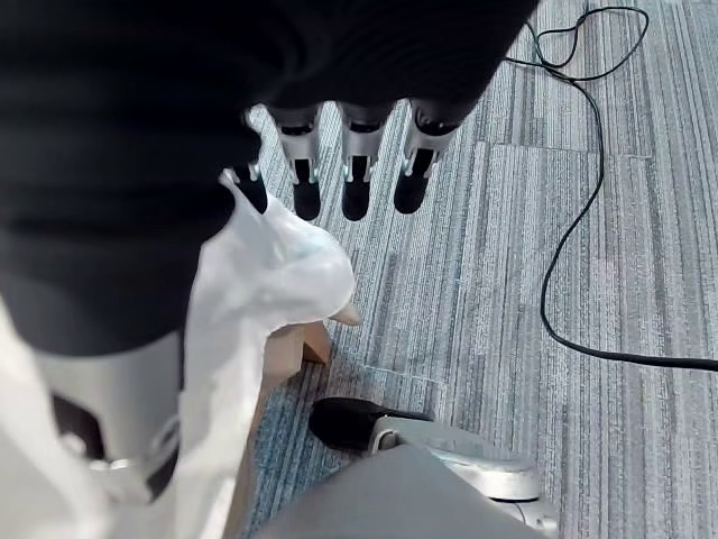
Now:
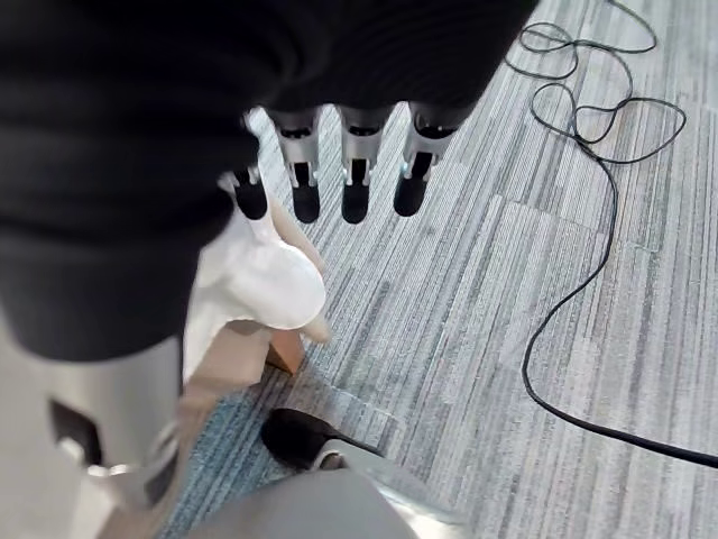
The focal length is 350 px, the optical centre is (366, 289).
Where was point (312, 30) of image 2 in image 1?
on the gripper
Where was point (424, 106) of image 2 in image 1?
on the gripper
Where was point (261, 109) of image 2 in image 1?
on the gripper
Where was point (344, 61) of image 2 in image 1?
on the gripper
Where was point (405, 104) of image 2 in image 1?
on the gripper
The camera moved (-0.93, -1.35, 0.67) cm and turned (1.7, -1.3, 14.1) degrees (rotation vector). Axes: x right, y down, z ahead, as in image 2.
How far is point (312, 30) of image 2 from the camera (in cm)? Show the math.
Match in image 1: it moves with the camera, so can't triangulate
Depth ≈ 6.5 cm
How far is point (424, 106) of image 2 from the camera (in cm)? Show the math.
Match in image 1: it moves with the camera, so can't triangulate
Depth ≈ 7.7 cm
